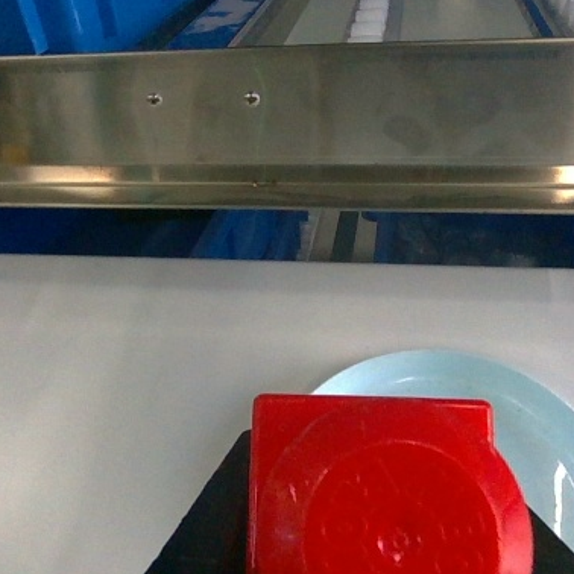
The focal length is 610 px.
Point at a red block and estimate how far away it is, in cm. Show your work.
Location: (391, 542)
Edge pixels: (249, 529), (532, 538)
Span in pixels = √((532 − 249)² + (538 − 529)²) = 283 px
True span ≈ 3.1 cm
Depth = focal length × true span ÷ span in pixels = 610 × 3.1 ÷ 283 = 6.7 cm
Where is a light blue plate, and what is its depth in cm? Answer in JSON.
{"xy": [565, 471], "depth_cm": 32.7}
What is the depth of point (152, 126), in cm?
35.3
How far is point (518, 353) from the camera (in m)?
0.387
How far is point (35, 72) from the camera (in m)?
0.339
